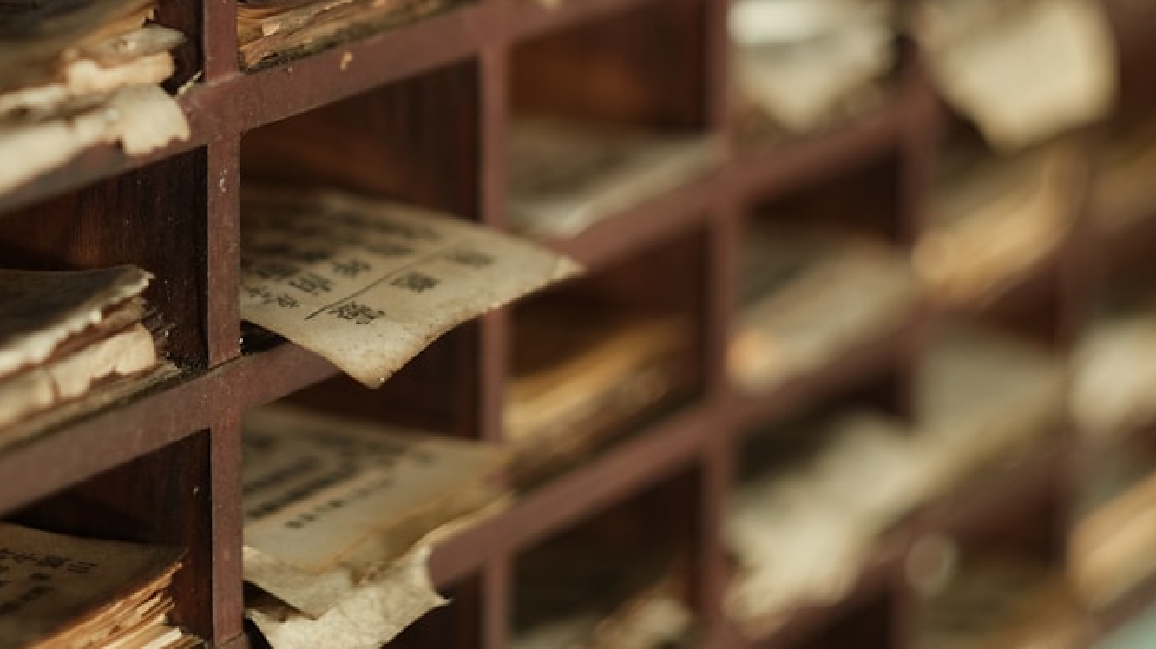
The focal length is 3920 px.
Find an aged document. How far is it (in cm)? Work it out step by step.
Location: (375, 275)
Edge pixels: (243, 268), (580, 271)
Size in the image = √((580 - 243)² + (271 - 268)²) = 337 px
True size ≈ 16.0 cm
Depth = focal length × true size / size in the image = 3920 × 16.0 / 337 = 186.1 cm
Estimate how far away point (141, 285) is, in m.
1.714
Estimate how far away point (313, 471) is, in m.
1.926
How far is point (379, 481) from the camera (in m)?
1.904
